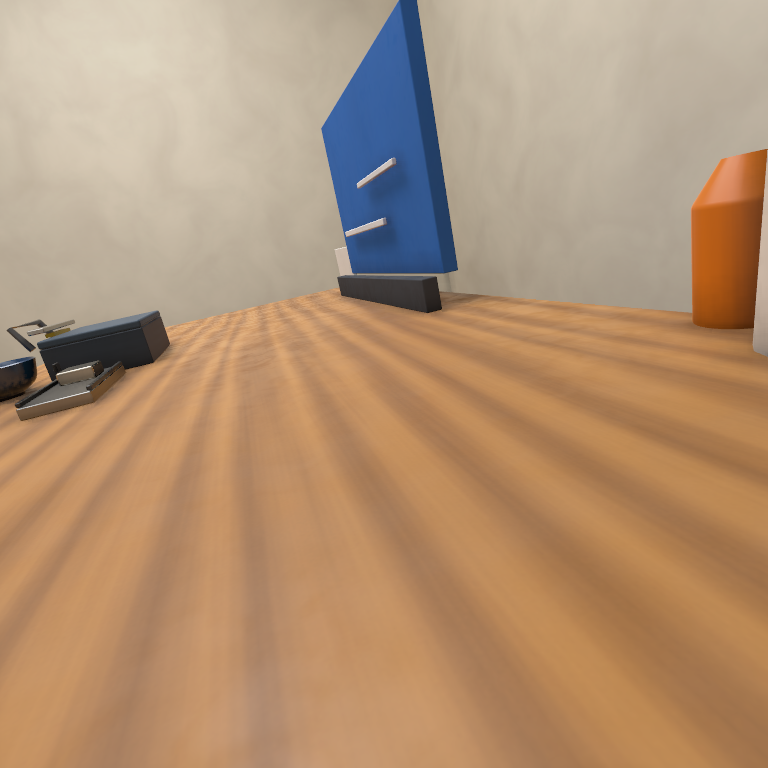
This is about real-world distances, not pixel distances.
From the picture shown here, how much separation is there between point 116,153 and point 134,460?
2758 mm

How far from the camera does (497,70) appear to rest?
211.4cm

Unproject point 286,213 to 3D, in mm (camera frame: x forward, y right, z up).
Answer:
(2782, -572, 1001)

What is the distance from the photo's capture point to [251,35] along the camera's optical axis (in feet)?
8.323

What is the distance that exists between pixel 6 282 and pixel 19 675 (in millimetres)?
3001

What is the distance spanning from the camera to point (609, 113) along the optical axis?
1615 mm

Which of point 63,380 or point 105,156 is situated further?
point 105,156

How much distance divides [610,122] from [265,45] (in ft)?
6.378

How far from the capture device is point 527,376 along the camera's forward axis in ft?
1.125

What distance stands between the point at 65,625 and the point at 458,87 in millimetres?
2834

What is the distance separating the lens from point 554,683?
118mm

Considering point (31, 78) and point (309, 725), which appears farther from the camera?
point (31, 78)

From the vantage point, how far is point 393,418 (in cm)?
31.7

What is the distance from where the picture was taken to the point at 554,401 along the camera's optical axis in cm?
28.9

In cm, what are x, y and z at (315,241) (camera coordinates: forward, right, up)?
(286.5, -41.4, 86.1)

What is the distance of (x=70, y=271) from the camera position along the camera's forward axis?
2.526m

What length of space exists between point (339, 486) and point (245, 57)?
9.915ft

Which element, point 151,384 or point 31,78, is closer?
point 151,384

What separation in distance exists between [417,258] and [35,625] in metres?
0.699

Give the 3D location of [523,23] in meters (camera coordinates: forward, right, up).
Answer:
(1.884, 0.554, 1.433)

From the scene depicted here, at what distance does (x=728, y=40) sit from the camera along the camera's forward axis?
121.3 cm

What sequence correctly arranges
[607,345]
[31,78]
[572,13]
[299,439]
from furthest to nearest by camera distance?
[31,78]
[572,13]
[607,345]
[299,439]

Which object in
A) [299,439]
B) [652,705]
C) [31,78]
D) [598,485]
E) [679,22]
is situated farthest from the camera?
[31,78]
